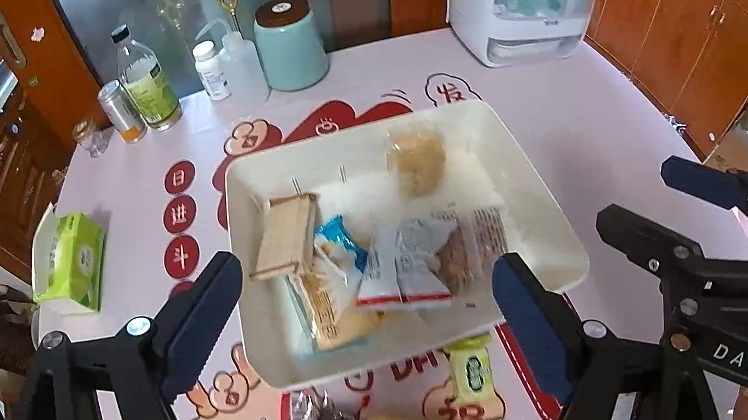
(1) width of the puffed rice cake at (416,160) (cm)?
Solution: 6.7
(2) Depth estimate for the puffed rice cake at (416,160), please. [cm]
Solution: 38.7
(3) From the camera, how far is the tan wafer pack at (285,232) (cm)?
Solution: 36.0
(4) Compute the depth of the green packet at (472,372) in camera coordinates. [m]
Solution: 0.271
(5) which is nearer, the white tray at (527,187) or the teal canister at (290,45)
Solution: white tray
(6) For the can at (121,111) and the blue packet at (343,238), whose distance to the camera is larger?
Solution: can
